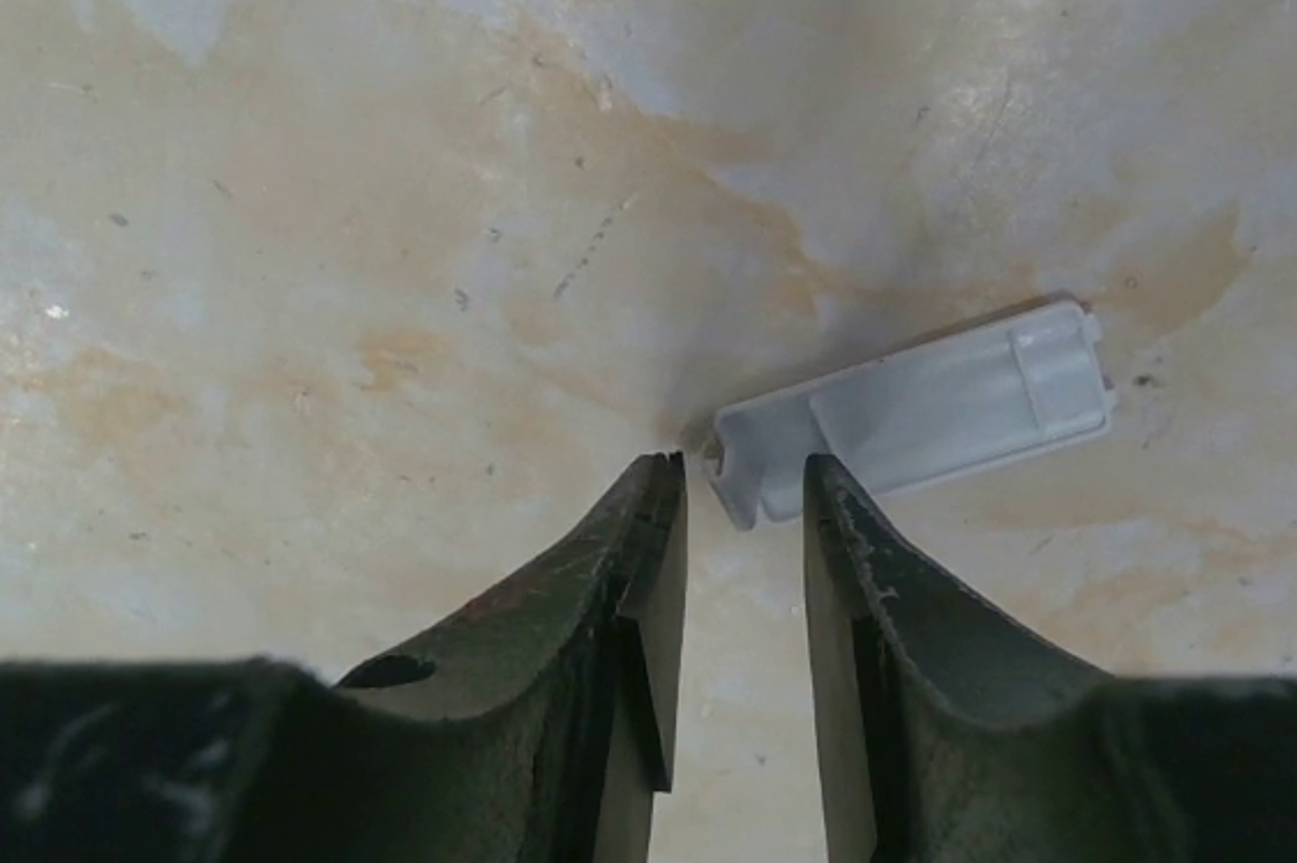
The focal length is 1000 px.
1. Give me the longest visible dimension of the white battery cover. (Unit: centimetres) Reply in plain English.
The object referred to as the white battery cover is roughly 6.0 centimeters long.
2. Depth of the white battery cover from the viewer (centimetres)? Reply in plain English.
The z-distance from the camera to the white battery cover is 15.0 centimeters.
